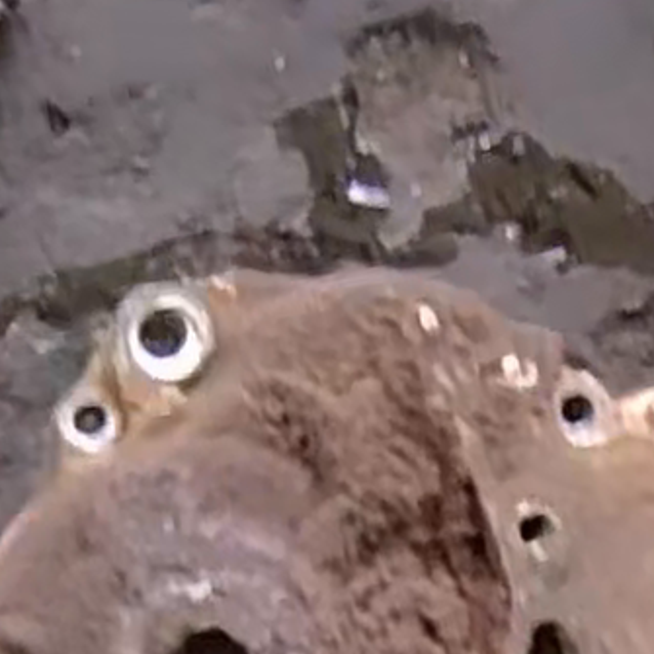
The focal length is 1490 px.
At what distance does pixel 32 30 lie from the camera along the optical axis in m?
0.313

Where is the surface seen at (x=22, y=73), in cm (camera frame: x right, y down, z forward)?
(-6.5, -5.4, 31.4)

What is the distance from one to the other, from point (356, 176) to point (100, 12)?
6.5 cm

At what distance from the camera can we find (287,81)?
316 mm

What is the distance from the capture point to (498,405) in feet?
0.826

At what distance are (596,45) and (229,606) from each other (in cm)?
14.9

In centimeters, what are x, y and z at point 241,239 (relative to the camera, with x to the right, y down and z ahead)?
(-1.9, -1.9, 31.7)

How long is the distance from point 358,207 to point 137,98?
0.173ft

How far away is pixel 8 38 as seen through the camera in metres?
0.311

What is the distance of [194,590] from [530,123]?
5.25 inches

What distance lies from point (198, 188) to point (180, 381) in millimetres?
63

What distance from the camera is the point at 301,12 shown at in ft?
1.032

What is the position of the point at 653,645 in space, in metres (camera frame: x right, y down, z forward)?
(0.054, 0.053, 0.253)

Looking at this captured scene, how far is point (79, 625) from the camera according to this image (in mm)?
237

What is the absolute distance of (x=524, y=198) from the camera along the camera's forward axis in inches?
12.58

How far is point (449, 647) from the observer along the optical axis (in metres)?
0.250

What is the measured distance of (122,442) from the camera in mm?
267
